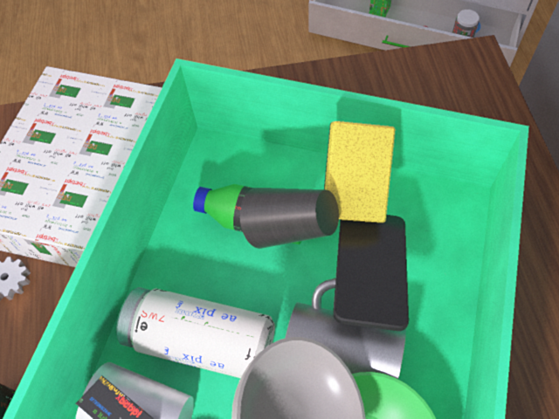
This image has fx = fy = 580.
Please compute the straight-line distance between the phone seen at <372, 274> and the box seen at <57, 166>.
38.0 centimetres
How far off is the spot at <465, 401> from whoever took this picture?
59.1 centimetres
Estimate how far from the lens the spot at <211, 283> is.
66.8 centimetres
Range to the phone seen at <372, 274>?
57.9 centimetres
